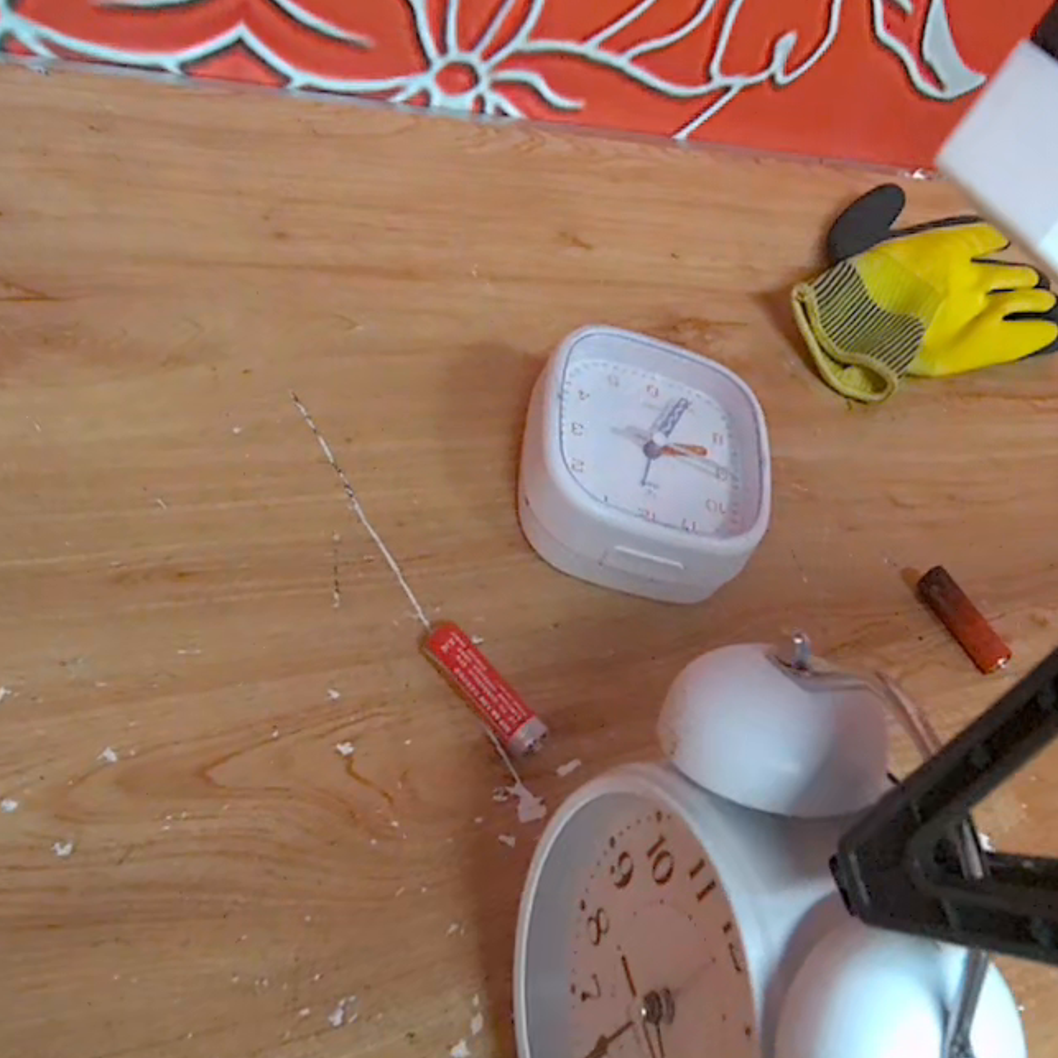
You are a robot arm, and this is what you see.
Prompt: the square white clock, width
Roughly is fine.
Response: 0.09 m

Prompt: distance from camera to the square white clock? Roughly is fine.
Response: 0.41 m

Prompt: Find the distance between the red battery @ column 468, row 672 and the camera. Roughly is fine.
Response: 0.35 m

